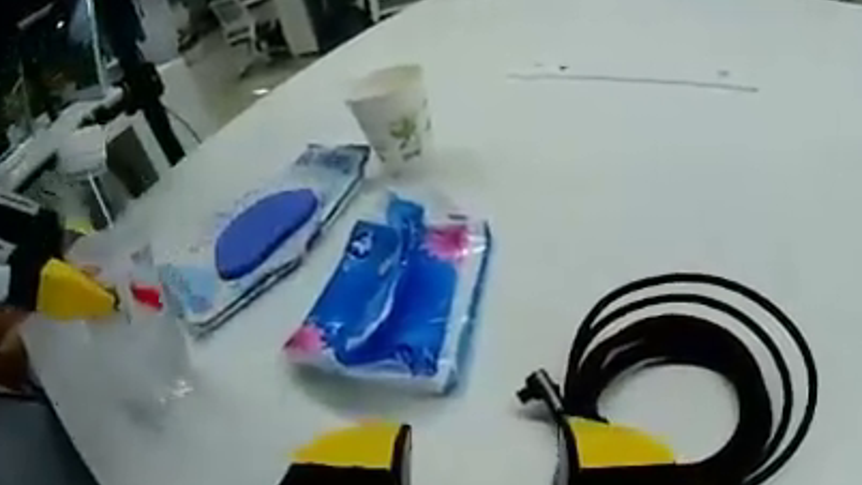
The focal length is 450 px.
The true width of the paper cup seen at (391,110) is 6 cm.
The paper cup seen at (391,110) has a depth from the camera of 36 cm.
The camera is separated from the blue-and-white packet seen at (247,245) by 34 cm.
Looking through the camera, the wipes pack seen at (395,314) is about 25 cm away.
